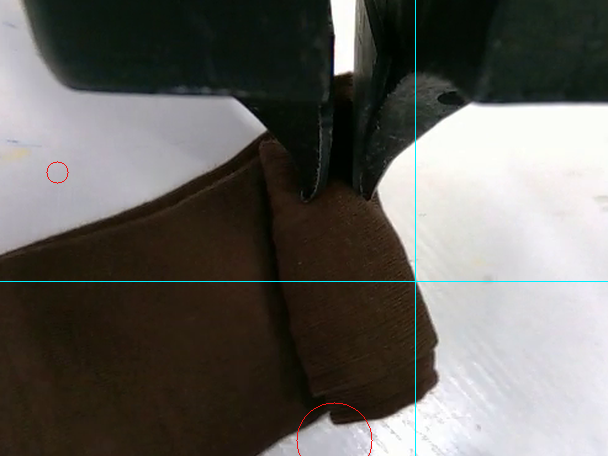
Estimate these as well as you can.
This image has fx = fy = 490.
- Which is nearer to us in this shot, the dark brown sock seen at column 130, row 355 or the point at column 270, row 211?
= dark brown sock seen at column 130, row 355
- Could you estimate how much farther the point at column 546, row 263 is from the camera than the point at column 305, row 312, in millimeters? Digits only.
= 59
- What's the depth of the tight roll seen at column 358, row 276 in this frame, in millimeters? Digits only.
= 128
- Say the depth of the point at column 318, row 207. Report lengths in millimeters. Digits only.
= 132
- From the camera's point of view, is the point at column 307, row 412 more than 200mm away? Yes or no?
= No.
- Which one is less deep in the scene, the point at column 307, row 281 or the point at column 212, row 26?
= point at column 212, row 26
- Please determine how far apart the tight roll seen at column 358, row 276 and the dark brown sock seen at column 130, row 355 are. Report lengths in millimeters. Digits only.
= 62
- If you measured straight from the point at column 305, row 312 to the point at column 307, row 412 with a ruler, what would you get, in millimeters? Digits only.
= 29
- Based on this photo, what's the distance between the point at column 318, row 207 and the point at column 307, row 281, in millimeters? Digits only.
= 20
